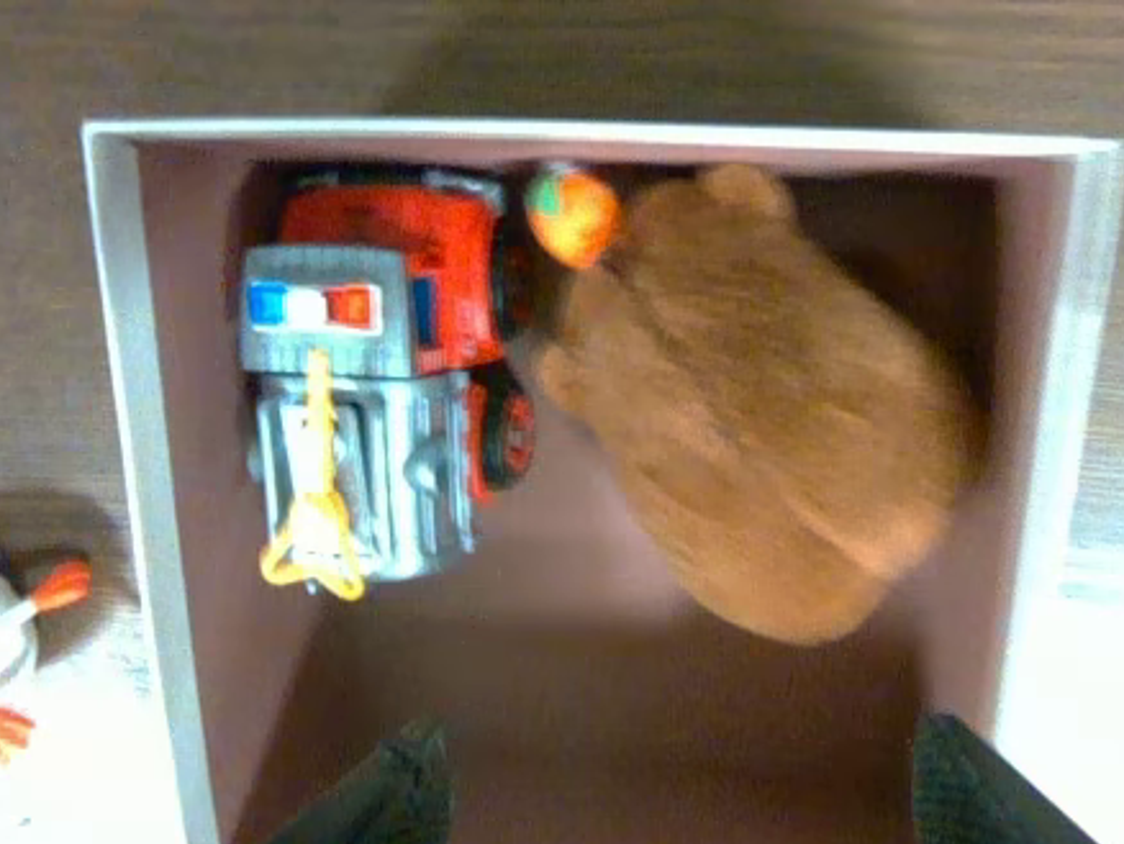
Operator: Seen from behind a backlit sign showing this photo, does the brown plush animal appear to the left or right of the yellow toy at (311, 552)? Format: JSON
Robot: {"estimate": "left"}
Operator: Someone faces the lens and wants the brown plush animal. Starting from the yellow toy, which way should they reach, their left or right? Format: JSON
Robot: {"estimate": "left"}
